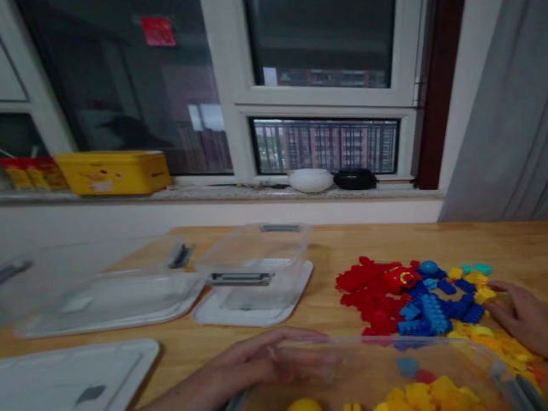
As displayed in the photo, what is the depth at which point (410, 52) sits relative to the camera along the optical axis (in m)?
0.74

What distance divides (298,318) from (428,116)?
75.0 centimetres

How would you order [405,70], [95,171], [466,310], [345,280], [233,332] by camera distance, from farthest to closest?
[95,171]
[405,70]
[345,280]
[233,332]
[466,310]

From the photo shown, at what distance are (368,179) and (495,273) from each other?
0.50 meters

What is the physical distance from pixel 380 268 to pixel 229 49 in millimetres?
894

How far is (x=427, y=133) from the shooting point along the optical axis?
0.71m

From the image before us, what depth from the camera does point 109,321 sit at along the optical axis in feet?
1.78

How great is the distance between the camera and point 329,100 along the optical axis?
0.86 metres

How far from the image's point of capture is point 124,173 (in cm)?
92.2

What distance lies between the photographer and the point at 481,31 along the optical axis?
564 millimetres

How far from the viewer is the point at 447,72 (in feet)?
2.12

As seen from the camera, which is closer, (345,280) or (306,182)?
(345,280)

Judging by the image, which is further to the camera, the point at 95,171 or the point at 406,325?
the point at 95,171

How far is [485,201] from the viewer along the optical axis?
0.73 meters

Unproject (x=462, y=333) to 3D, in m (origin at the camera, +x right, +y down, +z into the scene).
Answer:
(0.270, 0.256, 0.344)

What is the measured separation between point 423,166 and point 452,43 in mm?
430

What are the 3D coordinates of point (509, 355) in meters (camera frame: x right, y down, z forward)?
(0.302, 0.268, 0.288)

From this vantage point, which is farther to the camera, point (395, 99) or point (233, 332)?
point (395, 99)

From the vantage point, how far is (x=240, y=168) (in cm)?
102.1

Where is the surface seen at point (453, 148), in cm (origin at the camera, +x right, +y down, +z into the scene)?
(52.1, -23.2, 70.6)

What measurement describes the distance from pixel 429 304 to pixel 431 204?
0.54 m

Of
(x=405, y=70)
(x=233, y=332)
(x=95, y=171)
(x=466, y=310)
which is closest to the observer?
(x=466, y=310)

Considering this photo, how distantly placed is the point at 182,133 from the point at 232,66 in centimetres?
281.7
